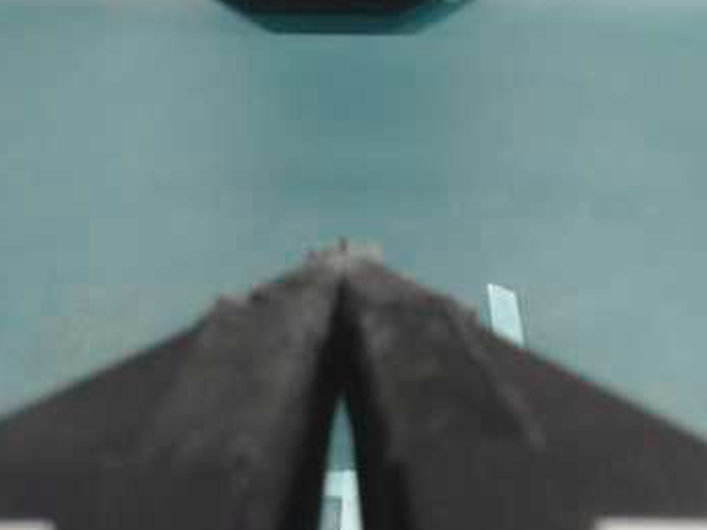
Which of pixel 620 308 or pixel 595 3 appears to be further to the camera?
pixel 595 3

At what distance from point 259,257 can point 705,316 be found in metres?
0.158

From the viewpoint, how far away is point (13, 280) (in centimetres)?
45.6

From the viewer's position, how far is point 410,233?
481 millimetres

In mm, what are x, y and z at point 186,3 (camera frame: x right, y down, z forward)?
(-79, -124, 610)

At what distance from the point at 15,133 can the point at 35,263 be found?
0.087 metres

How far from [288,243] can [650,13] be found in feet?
0.796

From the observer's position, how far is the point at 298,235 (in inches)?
18.83

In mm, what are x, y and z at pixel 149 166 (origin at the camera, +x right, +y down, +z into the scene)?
(-81, -39, 511)

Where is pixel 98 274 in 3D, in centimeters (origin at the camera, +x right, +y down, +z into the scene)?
(-9.0, 0.3, 45.9)

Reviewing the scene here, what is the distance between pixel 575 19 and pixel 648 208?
0.145 m

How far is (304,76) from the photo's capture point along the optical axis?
56.4cm

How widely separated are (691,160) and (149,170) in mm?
217

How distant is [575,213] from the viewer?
495 millimetres

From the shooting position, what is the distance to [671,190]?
508 mm

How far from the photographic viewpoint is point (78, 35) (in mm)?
587

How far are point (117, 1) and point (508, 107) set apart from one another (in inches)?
7.76

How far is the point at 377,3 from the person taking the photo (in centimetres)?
60.5

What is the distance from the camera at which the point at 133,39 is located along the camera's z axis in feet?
1.917
